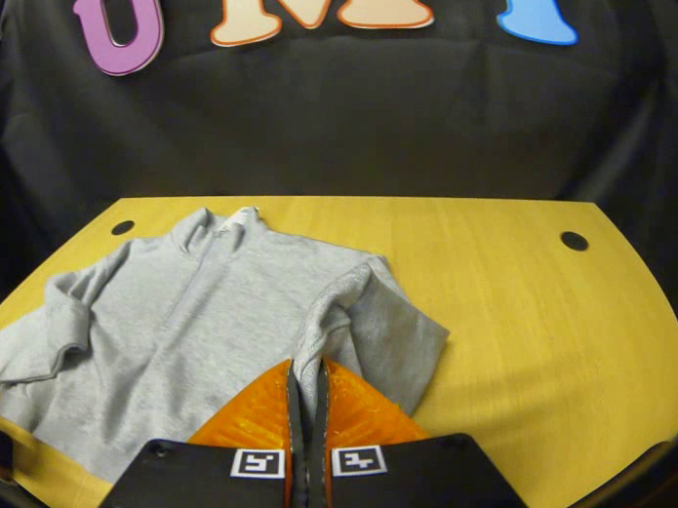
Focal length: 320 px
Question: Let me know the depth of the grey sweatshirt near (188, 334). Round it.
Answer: 33 centimeters.

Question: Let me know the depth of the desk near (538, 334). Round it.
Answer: 32 centimeters.

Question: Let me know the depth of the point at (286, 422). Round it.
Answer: 9 centimeters.

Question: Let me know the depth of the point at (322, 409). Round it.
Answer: 10 centimeters.

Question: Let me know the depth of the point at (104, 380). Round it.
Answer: 26 centimeters.

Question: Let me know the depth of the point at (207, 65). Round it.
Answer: 45 centimeters.

